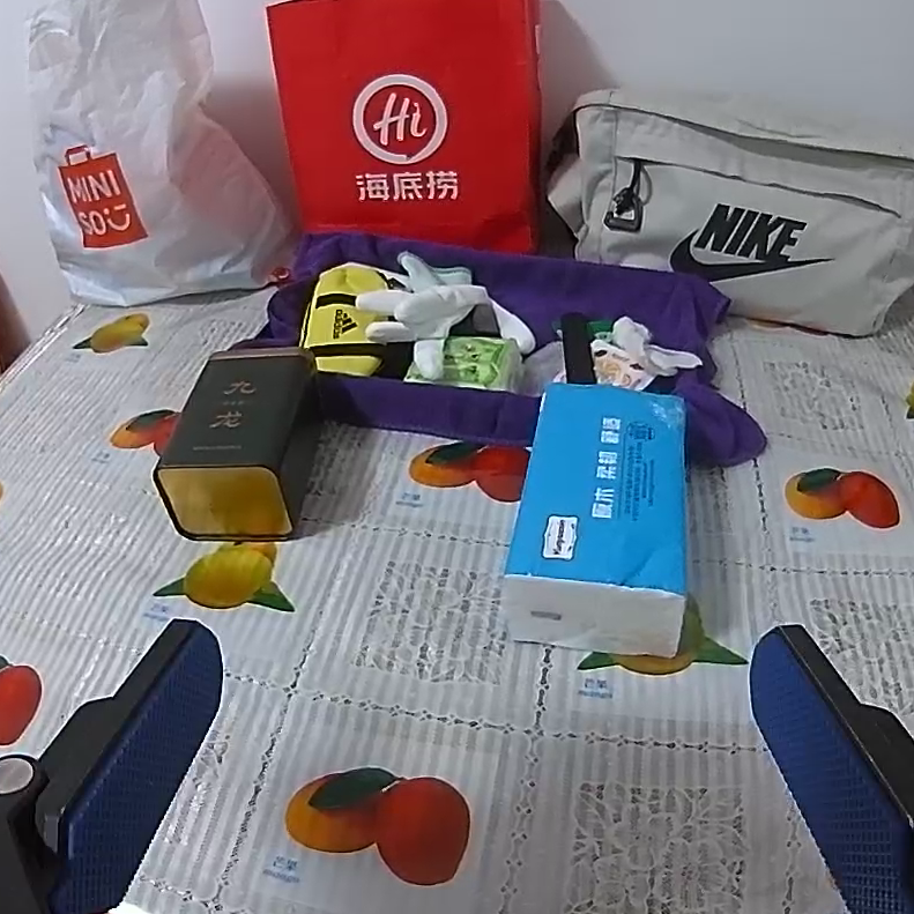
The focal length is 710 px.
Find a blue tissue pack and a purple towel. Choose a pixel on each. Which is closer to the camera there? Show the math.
Blue tissue pack: pixel (597, 537), depth ≈ 34.0 cm
Purple towel: pixel (681, 309), depth ≈ 56.3 cm
Comparison: 34.0 < 56.3
Answer: blue tissue pack
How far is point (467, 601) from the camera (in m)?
0.387
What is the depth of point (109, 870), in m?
0.067
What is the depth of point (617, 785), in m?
0.296
